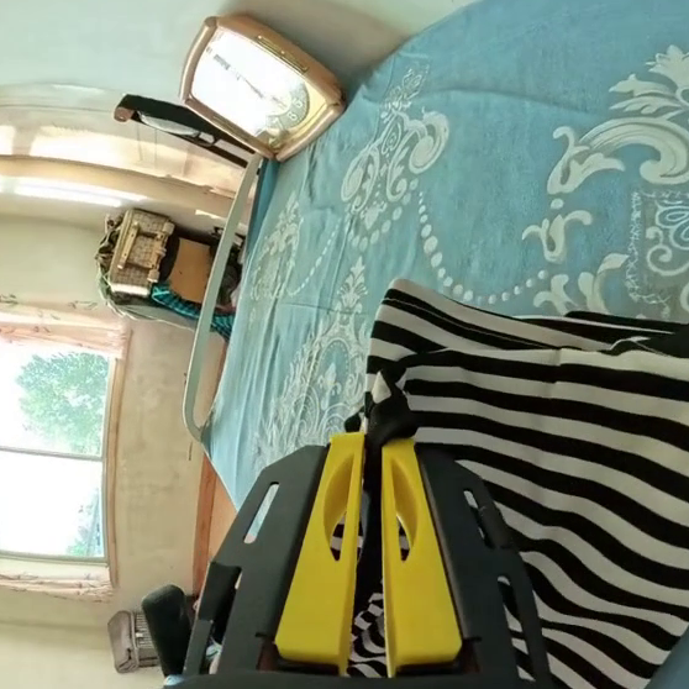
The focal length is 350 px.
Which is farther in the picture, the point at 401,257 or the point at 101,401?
the point at 101,401

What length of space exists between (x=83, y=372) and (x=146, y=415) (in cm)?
72.2

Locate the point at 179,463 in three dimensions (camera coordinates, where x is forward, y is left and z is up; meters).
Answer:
(3.111, 1.677, -1.097)

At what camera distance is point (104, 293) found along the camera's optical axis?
2148 millimetres

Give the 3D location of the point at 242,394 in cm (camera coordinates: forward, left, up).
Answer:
(80.6, 24.4, -11.1)

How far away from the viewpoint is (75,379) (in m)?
2.642

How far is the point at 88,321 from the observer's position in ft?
8.334

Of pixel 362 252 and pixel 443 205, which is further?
pixel 362 252

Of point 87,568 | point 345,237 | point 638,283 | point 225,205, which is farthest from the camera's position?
point 87,568

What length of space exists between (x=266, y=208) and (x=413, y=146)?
26.21 inches

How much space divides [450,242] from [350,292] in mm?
178

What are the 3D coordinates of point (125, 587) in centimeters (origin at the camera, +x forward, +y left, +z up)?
(278.6, 257.7, -248.8)

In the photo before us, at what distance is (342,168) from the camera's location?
62.3cm

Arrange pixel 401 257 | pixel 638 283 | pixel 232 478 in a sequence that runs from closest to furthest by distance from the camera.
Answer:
pixel 638 283 → pixel 401 257 → pixel 232 478

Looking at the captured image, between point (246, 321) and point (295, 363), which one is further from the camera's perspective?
point (246, 321)

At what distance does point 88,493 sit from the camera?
9.031 feet

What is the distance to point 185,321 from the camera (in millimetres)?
2478

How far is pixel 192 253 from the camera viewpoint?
234.5cm

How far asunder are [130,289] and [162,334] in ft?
2.758

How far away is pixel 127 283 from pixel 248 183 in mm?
1530

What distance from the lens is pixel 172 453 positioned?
10.084ft

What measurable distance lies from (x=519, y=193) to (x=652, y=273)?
142 mm

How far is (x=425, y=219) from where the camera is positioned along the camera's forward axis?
380mm
